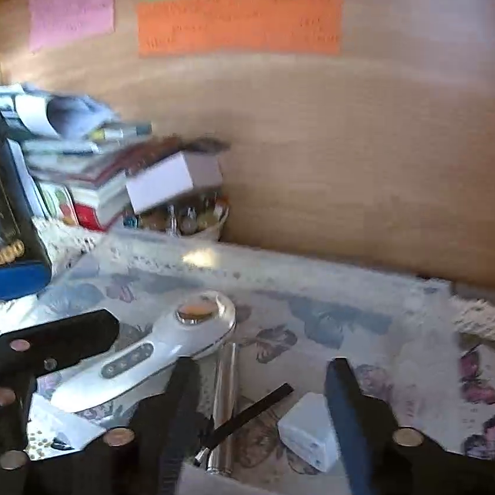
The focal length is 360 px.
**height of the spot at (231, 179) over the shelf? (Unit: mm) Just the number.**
57

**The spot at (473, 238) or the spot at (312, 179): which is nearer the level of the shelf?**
spot at (473, 238)

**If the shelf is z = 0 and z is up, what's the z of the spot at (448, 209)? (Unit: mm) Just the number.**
64

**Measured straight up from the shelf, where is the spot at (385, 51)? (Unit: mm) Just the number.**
203

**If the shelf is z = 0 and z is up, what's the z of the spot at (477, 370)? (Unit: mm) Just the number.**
0

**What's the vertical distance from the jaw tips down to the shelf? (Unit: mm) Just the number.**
102

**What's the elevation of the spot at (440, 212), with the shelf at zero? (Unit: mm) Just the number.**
58

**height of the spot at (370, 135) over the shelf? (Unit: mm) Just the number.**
121

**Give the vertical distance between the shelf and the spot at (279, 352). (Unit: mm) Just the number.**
0

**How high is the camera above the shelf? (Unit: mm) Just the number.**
213

